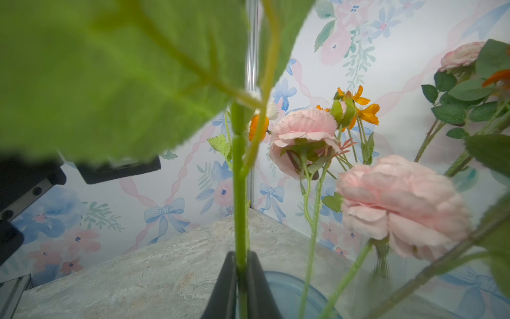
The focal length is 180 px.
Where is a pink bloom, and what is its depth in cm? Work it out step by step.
Pixel: (402, 202)
Endpoints: (388, 235), (423, 166)
Size in pixels = √((423 - 388)² + (235 - 166)²) = 77 px
Physical size ≈ 4.6 cm
Distance = focal length × physical size / size in pixels = 180 × 4.6 / 77 = 10.8 cm
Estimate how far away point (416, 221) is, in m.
0.10
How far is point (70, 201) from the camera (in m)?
0.48
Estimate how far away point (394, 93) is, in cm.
44.6
